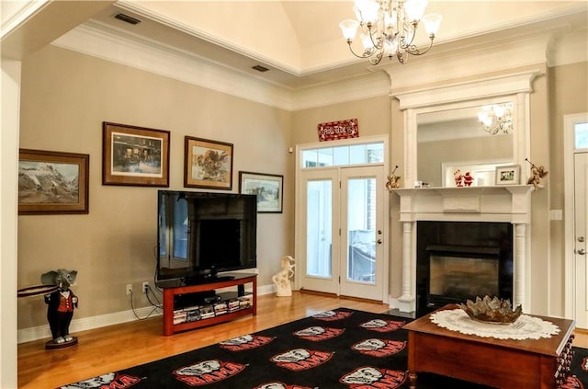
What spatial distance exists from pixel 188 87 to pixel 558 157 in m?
4.31

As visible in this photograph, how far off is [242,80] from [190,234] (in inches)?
97.2

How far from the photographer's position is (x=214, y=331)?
4.37 meters

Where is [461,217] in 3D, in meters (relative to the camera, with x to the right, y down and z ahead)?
(1.95, 0.27, 5.03)

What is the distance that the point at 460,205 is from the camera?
5004 mm

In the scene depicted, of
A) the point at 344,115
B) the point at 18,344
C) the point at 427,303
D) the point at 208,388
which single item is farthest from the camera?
the point at 344,115

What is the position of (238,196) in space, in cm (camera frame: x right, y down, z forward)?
(-65, 2, 505)

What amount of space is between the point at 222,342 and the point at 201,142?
2.56 metres

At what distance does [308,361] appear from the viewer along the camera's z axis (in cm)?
343

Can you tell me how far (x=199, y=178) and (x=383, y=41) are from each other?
2.81 meters

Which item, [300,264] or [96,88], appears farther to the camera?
[300,264]

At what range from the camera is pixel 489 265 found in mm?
4855

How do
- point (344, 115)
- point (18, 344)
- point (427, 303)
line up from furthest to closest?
point (344, 115) → point (427, 303) → point (18, 344)

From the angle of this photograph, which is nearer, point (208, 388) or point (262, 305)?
point (208, 388)

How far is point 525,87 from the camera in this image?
4688 mm

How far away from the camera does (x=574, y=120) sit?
4.61m

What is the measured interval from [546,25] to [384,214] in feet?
9.15

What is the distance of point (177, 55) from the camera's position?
5.12m

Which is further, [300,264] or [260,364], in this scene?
[300,264]

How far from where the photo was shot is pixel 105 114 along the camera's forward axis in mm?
4520

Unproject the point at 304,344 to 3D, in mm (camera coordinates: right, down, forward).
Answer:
(95, 1344, 3881)

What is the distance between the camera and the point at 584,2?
13.2 feet

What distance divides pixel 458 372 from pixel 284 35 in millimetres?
4588
